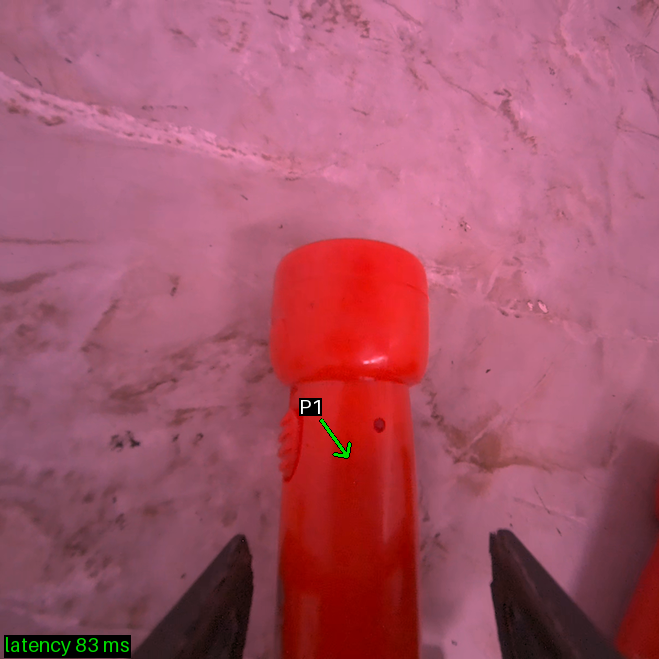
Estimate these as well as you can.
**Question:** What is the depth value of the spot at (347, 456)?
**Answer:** ~0.087 m

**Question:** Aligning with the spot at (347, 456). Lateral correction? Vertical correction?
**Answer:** 0.005 m left and 0.026 m up

